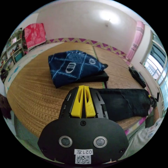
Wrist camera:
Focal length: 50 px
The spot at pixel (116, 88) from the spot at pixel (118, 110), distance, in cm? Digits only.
18.1
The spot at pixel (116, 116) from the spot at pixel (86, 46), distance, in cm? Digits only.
142.1
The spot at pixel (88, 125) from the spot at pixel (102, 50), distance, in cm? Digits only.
157.8
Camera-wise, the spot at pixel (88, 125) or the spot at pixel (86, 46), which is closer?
spot at pixel (88, 125)
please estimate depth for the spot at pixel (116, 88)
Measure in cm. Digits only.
35.0
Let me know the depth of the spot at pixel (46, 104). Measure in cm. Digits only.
19.2
